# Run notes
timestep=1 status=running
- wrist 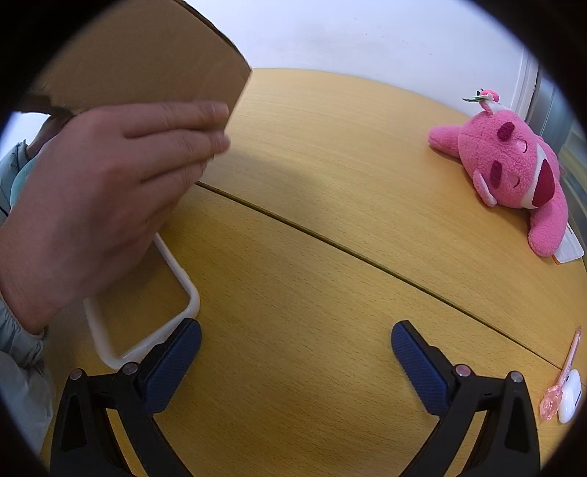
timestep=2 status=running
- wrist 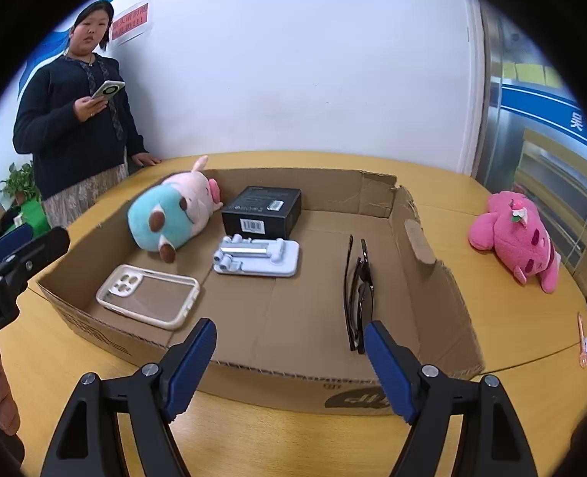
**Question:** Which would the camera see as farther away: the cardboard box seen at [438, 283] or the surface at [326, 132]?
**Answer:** the surface at [326, 132]

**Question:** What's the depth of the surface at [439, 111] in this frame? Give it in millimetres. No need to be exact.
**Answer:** 671 millimetres

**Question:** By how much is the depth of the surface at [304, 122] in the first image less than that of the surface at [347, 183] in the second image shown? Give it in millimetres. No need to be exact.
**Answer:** 118 millimetres

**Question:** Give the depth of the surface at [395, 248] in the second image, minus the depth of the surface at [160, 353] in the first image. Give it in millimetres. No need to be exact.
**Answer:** 266 millimetres

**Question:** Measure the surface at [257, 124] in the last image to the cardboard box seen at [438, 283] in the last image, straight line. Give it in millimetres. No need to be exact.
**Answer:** 820 millimetres

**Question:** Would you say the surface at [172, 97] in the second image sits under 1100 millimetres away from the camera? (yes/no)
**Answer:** yes

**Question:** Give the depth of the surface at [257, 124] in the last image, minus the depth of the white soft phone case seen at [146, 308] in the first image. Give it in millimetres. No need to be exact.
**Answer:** 691 millimetres

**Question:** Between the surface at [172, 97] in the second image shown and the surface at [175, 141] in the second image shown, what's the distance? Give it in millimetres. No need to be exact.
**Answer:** 197 millimetres

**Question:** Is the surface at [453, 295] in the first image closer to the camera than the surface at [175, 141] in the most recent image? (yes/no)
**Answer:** yes

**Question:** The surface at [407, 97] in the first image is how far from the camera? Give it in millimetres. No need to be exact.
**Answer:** 479 millimetres

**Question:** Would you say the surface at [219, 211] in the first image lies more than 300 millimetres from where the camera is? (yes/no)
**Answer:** no

